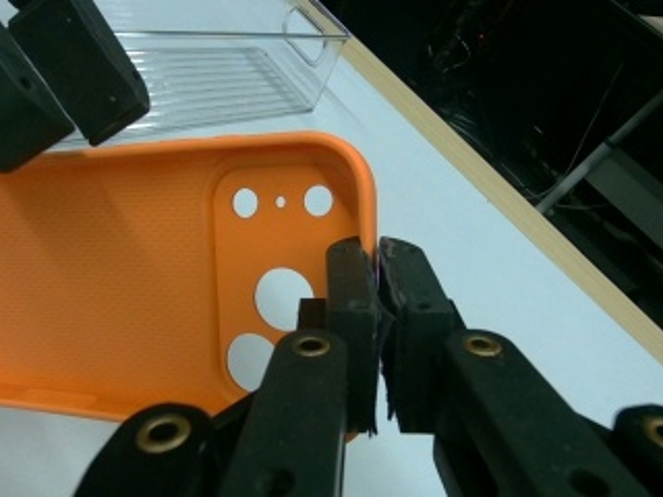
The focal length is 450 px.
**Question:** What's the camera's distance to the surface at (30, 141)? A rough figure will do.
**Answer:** 11 cm

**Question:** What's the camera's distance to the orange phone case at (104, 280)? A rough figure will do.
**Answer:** 12 cm

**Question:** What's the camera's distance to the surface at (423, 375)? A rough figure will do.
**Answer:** 8 cm

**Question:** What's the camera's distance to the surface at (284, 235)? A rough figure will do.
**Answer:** 10 cm

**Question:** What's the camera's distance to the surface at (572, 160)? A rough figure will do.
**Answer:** 171 cm

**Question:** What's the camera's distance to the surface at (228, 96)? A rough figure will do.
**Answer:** 36 cm

